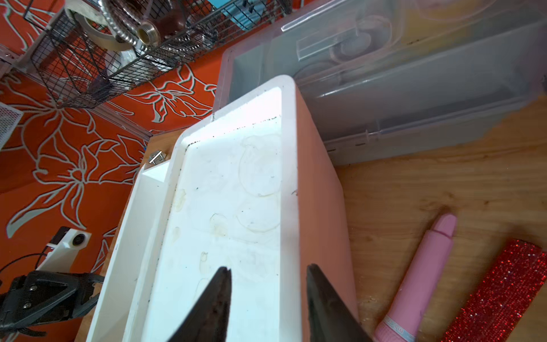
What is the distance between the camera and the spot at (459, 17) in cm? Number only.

19.0

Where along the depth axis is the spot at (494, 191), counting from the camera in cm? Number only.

28.4

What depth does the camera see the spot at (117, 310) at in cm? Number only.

27.6

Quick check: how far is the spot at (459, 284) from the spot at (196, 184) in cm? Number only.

37.9

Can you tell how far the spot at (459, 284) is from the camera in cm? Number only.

26.6

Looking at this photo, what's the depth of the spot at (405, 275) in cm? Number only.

28.3

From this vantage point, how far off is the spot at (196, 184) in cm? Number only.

23.2

